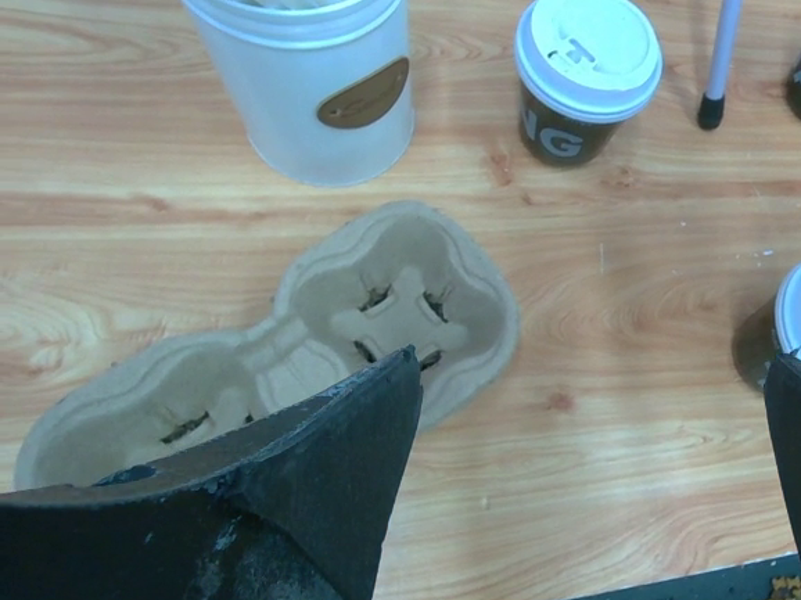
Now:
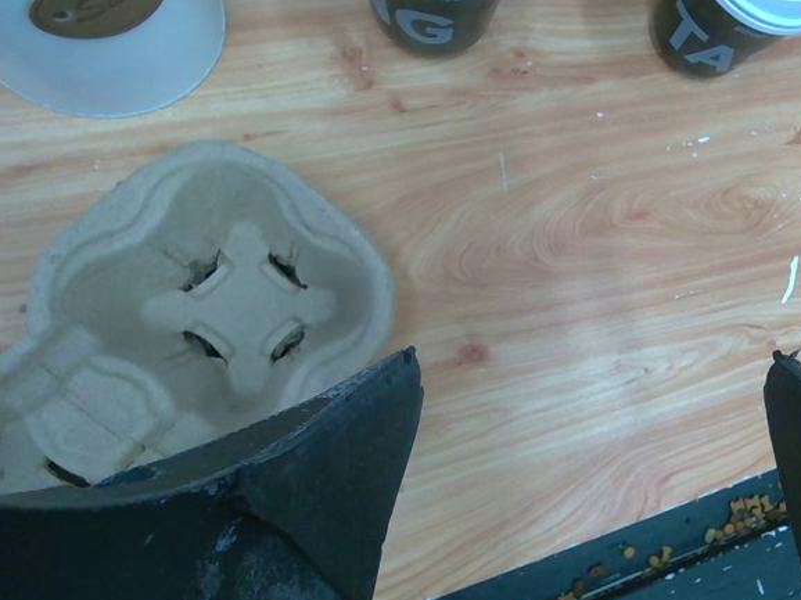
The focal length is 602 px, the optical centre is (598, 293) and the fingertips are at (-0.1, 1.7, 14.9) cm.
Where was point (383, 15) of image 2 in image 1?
[529, 132]
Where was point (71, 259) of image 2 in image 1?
[308, 269]
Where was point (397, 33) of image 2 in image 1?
[536, 146]
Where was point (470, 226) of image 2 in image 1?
[571, 298]
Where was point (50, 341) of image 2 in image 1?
[281, 325]
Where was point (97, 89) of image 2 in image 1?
[326, 165]
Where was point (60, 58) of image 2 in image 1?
[316, 141]
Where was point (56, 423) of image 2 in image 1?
[276, 382]
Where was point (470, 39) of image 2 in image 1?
[589, 156]
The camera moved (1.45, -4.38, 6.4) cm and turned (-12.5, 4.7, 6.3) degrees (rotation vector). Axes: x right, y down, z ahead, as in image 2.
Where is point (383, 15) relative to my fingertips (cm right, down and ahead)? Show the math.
Match in image 1: (529, 132)
Lens distortion: small
Without the rotation = (529, 132) rotated by (12.5, -4.7, -6.3) degrees = (443, -11)
Disparity in x = 443 - 383 = 60 px
Pixels from centre = 443 - 598 = -155 px
Depth = (focal length * move right - pixels from centre * move ahead) / disparity = (602 * 1.45 - (-155) * 6.4) / 60 = (872.9 - (-992)) / 60 = 1864.9 / 60 = 31.1 cm
Right of the camera ≈ -11.2 cm
Down from the camera ≈ -14.5 cm
From the fingertips = (right, down, depth) - fingertips = (-11.2, -14.5, 31.1) - (-0.1, 1.7, 14.9) = (-11.1, -16.2, 16.2) cm
Would closing now pinch that exact spot? no
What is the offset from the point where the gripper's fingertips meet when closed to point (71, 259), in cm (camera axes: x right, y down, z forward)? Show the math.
Match in image 1: (308, 269)
Lens distortion: small
Without the rotation = (308, 269) rotated by (12.5, -4.7, -6.3) degrees = (227, 168)
Disparity in x = 227 - 71 = 156 px
Pixels from centre = 227 - 598 = -371 px
Depth = (focal length * move right - pixels from centre * move ahead) / disparity = (602 * 1.45 - (-371) * 6.4) / 156 = (872.9 - (-2374.4)) / 156 = 3247.3 / 156 = 20.8 cm
Right of the camera ≈ -18.5 cm
Down from the camera ≈ -1.2 cm
From the fingertips = (right, down, depth) - fingertips = (-18.5, -1.2, 20.8) - (-0.1, 1.7, 14.9) = (-18.4, -2.9, 5.9) cm
Would closing now pinch that exact spot? no
